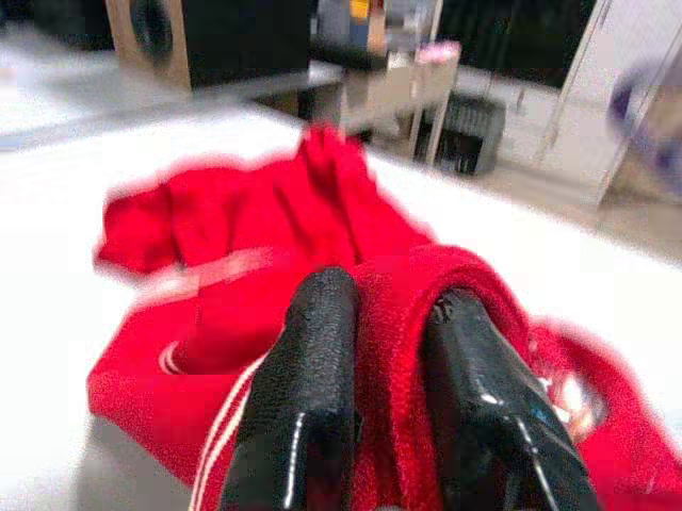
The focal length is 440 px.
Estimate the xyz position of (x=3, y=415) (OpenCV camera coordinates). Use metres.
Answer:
(-0.165, 0.078, 0.209)

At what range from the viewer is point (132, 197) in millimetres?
319

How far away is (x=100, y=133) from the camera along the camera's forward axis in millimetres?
498

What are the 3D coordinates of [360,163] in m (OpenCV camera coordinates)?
(0.014, -0.079, 0.376)

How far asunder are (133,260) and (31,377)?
9.6 centimetres

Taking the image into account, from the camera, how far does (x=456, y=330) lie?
0.215ft

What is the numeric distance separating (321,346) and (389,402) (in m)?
0.01

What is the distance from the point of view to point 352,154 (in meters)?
0.38

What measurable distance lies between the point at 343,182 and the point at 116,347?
0.648 feet

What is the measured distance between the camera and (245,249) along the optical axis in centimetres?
29.0

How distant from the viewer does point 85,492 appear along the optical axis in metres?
0.18

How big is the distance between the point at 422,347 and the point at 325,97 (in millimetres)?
898

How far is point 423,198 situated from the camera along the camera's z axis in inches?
17.58

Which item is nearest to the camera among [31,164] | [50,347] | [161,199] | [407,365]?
[407,365]

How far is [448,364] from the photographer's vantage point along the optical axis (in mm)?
62

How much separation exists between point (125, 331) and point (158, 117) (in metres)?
0.40

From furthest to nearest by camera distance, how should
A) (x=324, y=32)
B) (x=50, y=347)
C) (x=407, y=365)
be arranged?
(x=324, y=32), (x=50, y=347), (x=407, y=365)

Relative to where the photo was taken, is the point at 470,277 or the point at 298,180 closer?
the point at 470,277

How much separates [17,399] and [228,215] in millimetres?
158

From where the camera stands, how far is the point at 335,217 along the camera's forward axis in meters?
0.32

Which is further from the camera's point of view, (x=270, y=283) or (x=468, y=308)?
(x=270, y=283)

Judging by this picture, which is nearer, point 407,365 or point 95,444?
point 407,365

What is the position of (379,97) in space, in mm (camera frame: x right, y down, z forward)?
(79, -355, 973)
